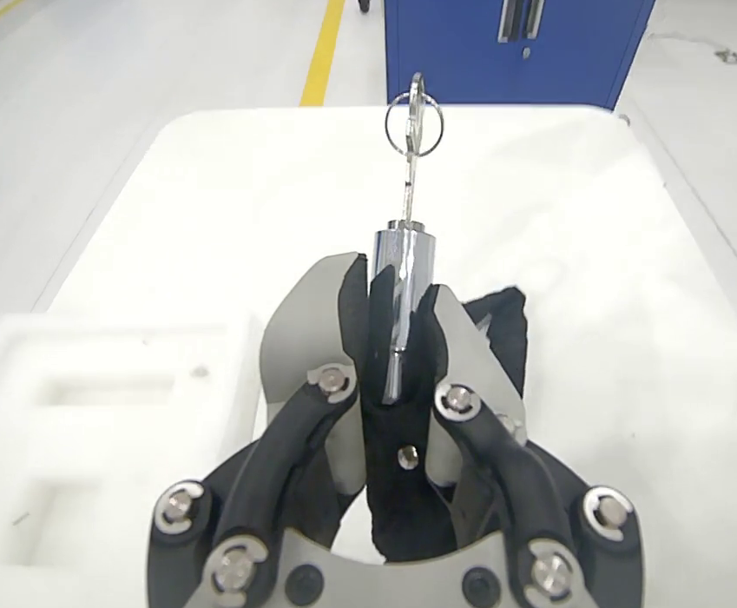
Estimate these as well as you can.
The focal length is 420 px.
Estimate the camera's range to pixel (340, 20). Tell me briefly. Maybe 221.8 cm.
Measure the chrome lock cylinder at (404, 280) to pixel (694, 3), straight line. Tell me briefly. Around 337.3 cm, point to point.
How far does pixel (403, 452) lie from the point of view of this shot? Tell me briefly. 10.6 cm or so.
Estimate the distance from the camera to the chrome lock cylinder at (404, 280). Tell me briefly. About 11.7 cm.
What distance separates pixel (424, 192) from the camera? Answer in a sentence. The depth is 43.9 cm.
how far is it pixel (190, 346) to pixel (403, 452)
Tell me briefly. Approximately 23.9 cm.
